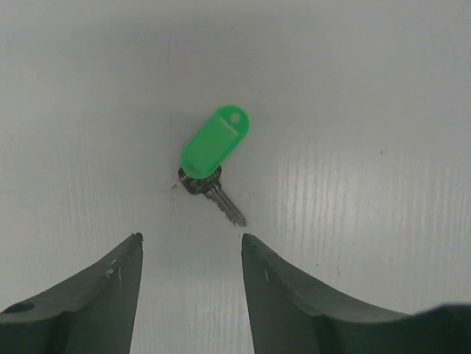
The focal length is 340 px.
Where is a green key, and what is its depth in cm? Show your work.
Location: (223, 132)
Edges: (186, 174), (242, 110)
Span in pixels = √((242 − 186)² + (174 − 110)²) = 85 px
Actual span ≈ 5.0 cm
Depth = focal length × actual span ÷ span in pixels = 340 × 5.0 ÷ 85 = 20.0 cm
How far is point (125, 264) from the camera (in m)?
0.109
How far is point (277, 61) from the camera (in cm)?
19.1
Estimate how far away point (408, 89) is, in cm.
18.5
